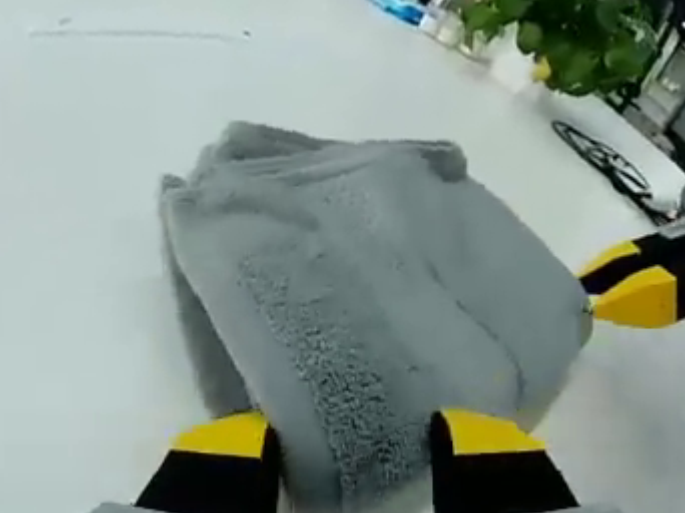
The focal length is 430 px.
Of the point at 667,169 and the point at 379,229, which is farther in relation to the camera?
the point at 667,169

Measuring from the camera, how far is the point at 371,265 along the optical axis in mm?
145

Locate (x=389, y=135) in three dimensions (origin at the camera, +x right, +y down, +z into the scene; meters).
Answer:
(0.038, -0.099, 0.336)

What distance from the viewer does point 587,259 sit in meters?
0.321

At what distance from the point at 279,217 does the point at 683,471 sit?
29.5 cm

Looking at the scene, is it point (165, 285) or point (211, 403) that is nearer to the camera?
point (211, 403)

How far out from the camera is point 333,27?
514 mm

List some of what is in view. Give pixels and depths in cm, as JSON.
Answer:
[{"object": "grey towel", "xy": [349, 275], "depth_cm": 13.9}, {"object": "potted green plant", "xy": [557, 17], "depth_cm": 56.1}]

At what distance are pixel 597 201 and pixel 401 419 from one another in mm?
443

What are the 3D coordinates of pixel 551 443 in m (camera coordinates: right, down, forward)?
(0.101, 0.096, 0.177)

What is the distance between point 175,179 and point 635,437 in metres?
0.306

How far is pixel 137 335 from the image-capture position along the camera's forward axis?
14.9cm

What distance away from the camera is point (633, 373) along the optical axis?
0.236 meters

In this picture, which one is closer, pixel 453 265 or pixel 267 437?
pixel 267 437

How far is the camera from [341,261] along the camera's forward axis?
0.467 feet

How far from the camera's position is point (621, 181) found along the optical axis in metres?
0.522

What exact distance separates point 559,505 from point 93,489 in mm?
131

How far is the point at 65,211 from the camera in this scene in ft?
0.556
